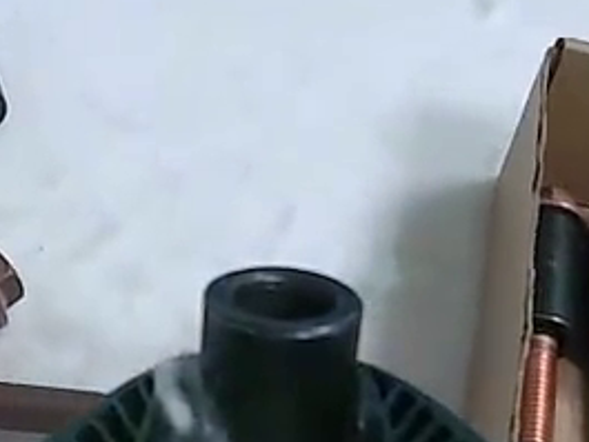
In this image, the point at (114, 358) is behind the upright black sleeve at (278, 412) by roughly 12 centimeters.
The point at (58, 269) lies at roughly 25 centimeters from the camera.
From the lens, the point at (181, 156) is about 28 centimeters away.
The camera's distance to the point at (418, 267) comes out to 27 centimeters.
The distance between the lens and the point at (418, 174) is 29 centimeters.
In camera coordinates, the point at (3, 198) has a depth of 27 centimeters.
